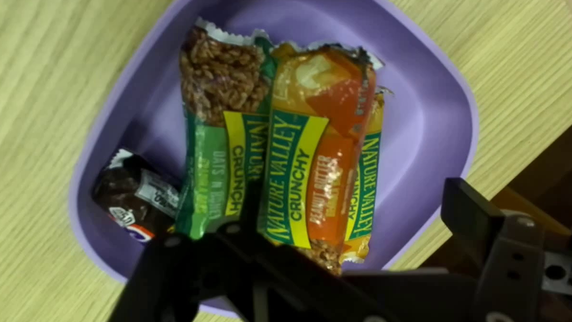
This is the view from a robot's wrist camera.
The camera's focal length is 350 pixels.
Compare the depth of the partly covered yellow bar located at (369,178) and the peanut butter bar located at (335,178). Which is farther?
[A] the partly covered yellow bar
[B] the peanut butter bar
A
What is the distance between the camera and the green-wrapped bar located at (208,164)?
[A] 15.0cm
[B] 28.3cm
A
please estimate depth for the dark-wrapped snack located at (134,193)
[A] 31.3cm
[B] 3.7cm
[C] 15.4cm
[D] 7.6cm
C
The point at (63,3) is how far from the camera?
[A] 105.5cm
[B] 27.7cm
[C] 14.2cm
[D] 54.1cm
C
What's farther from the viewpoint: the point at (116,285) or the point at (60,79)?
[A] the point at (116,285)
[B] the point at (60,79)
A
